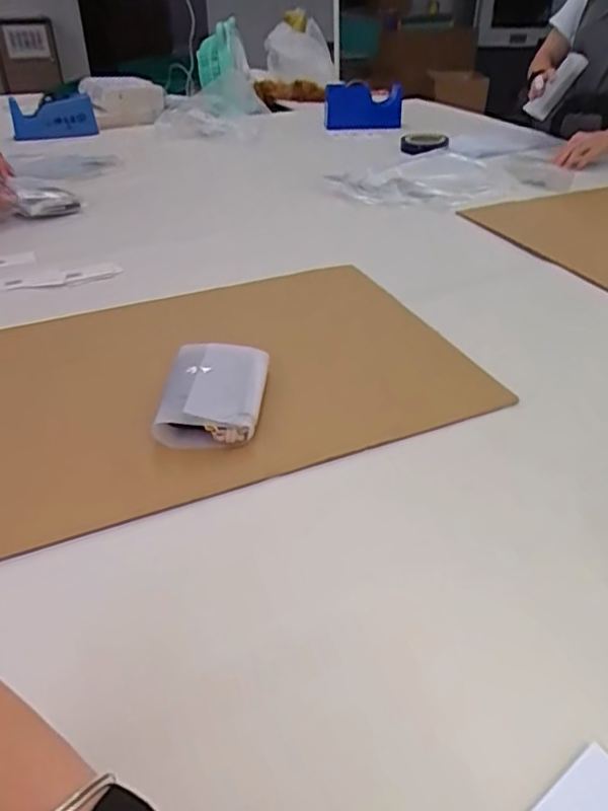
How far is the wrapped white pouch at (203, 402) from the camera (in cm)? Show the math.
Endpoints: (162, 395), (263, 395)
Real span: about 10.1 cm
Apparent span = 263 - 162 = 101 px
Focal length: about 610 px
Distance = focal length * real span / apparent span = 610 * 10.1 / 101 = 61.0 cm
